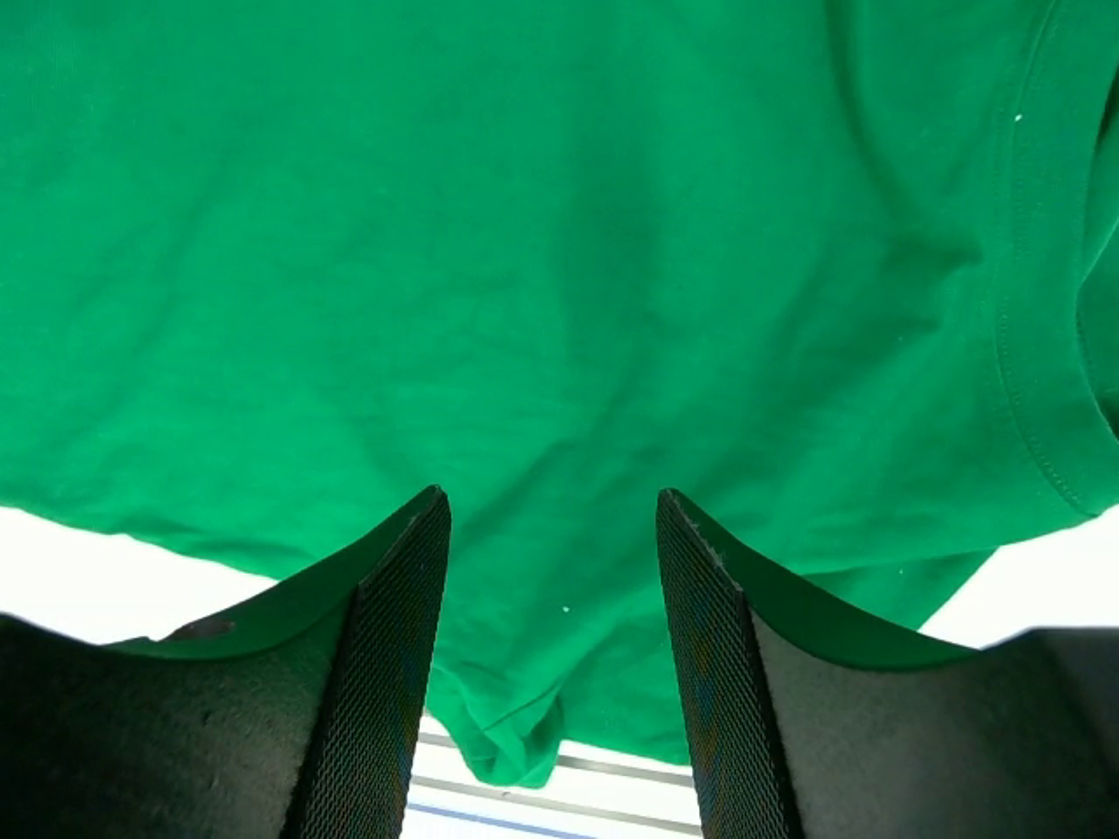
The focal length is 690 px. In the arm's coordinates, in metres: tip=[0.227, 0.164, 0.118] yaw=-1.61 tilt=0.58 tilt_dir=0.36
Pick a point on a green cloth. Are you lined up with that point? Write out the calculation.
Green cloth: at (549, 261)
Spot straight below the gripper: (621, 381)
Offset right in the picture ≈ -0.027 m
Offset up in the picture ≈ 0.040 m
Picture right, in the arm's axes = (cos(yaw), sin(yaw)) = (cos(-1.61), sin(-1.61)) = (-0.039, -0.999)
Picture up, in the arm's axes = (-sin(yaw), cos(yaw)) = (0.999, -0.039)
Move = offset right × picture right + offset up × picture up = -0.027 × (-0.039, -0.999) + 0.040 × (0.999, -0.039) = (0.041, 0.025) m
Target = tip + move = (0.227, 0.164) + (0.041, 0.025) = (0.268, 0.189) m
Length of the move = √(0.041² + 0.025²) = 0.048 m
Lined up (within 0.02 m)? 0.048 ≥ 0.02, so no
